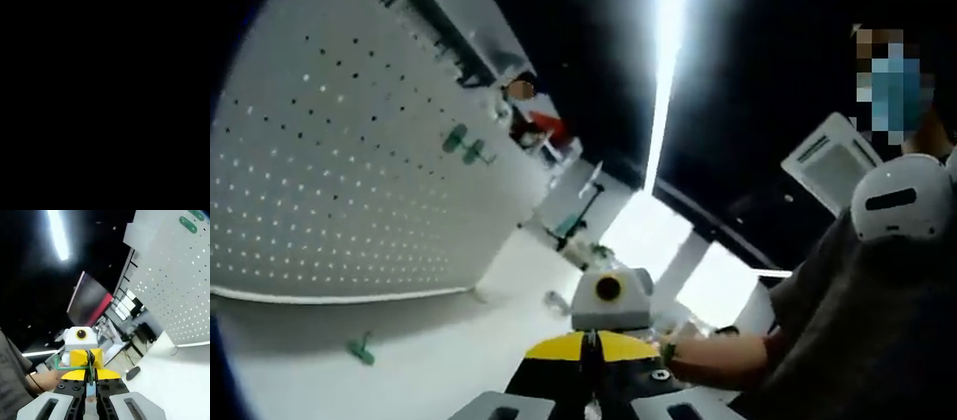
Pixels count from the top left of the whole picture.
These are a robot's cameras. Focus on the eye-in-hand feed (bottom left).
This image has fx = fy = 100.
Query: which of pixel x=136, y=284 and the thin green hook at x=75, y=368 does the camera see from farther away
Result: pixel x=136, y=284
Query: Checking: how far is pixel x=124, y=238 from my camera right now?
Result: 2.33 meters
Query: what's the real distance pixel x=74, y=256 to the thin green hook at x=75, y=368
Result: 2.58 meters
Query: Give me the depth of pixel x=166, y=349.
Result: 0.43 meters
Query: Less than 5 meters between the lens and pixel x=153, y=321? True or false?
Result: true
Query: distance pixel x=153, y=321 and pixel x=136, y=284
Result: 2.22 meters
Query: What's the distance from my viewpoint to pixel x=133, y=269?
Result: 3.83 meters
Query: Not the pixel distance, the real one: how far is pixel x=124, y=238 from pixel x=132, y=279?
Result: 2.95 meters
